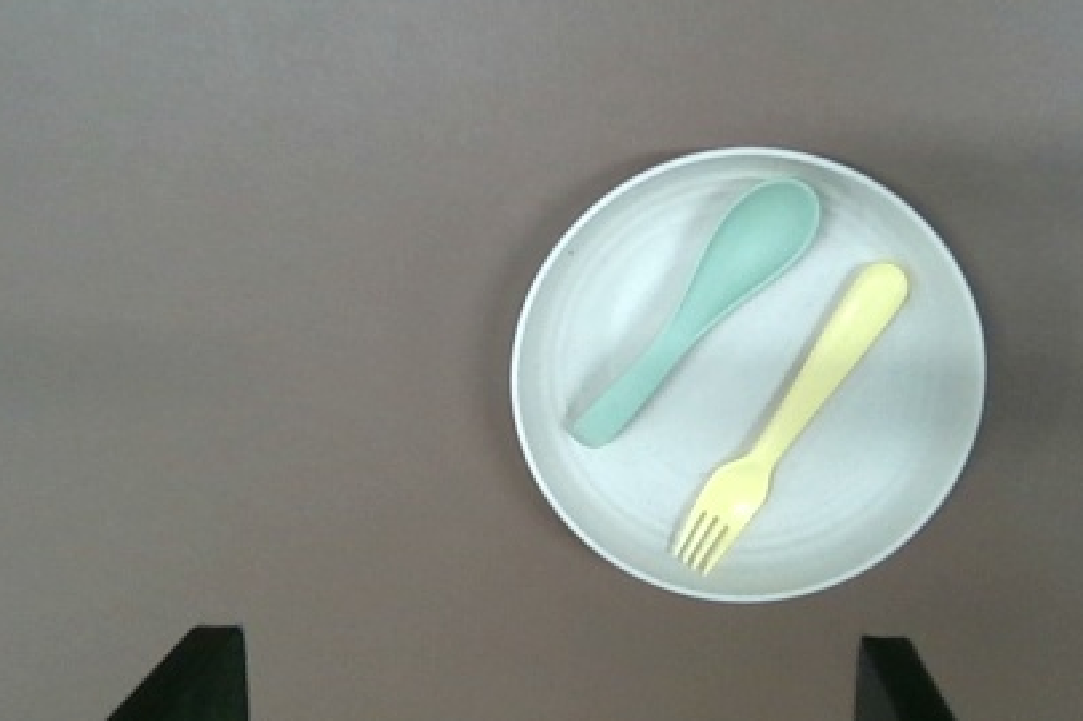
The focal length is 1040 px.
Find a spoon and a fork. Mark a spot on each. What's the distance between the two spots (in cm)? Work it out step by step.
Spoon: pixel (766, 225), depth ≈ 42.7 cm
Fork: pixel (737, 490), depth ≈ 46.3 cm
Difference across the image ≈ 11.6 cm
Depth difference = 46.3 - 42.7 = 3.6 cm
Distance = √(difference across the image² + depth difference²) = √(11.6² + 3.6²) = 12.1 cm
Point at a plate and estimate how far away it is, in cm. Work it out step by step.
Location: (881, 457)
Edges: (513, 373), (982, 373)
Apparent size = 982 - 513 = 469 px
Actual size ≈ 20.1 cm
Depth = focal length · actual size / apparent size = 1040 · 20.1 / 469 = 44.6 cm
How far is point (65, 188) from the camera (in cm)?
44.9
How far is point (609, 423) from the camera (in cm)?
45.2
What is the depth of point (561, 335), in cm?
45.3
